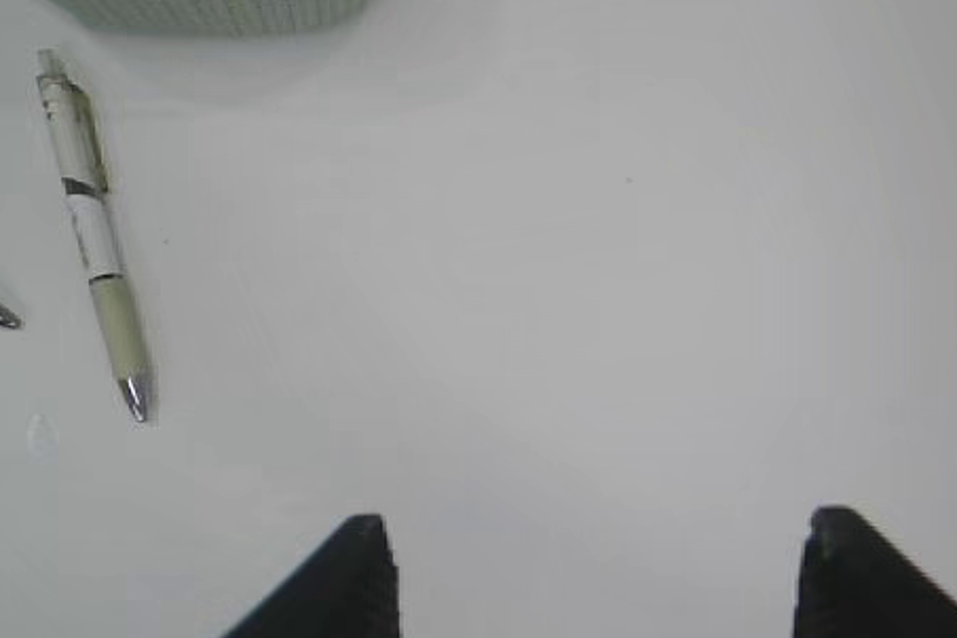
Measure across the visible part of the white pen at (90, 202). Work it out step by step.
True span ≈ 15.0 cm
Edges: (53, 52), (145, 419)
Span in pixels = √((145 - 53)² + (419 - 52)²) = 378 px
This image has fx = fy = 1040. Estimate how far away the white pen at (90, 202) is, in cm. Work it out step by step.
Distance = focal length × true span / span in pixels = 1040 × 15.0 / 378 = 41.3 cm
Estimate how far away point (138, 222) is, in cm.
40.3
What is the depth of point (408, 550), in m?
0.394
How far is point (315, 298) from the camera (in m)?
0.408
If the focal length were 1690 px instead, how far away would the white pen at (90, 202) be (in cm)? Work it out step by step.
Distance = focal length × true span / span in pixels = 1690 × 15.0 / 378 = 67.1 cm
